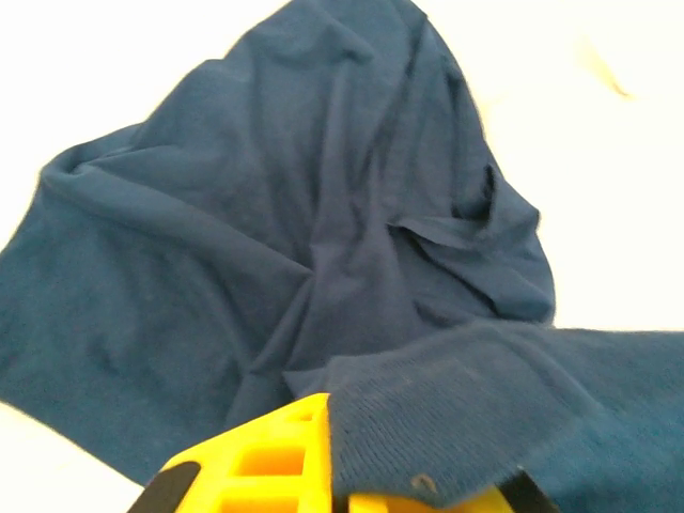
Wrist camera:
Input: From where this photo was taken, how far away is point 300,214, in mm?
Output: Approximately 323mm.
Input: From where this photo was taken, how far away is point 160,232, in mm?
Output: Approximately 275mm.
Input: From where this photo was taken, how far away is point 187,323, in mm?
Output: Approximately 276mm.
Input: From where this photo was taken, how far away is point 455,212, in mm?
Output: Approximately 344mm.
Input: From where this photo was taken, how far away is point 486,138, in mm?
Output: Approximately 389mm.
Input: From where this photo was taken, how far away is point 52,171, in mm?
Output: Approximately 276mm.
